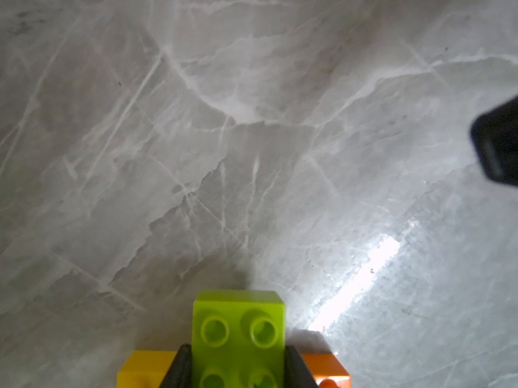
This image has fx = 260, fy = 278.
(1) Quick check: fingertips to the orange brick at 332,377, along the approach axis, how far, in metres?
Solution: Around 0.005 metres
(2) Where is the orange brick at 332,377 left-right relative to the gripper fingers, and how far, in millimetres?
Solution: Right 40 millimetres
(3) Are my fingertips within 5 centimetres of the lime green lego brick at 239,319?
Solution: Yes
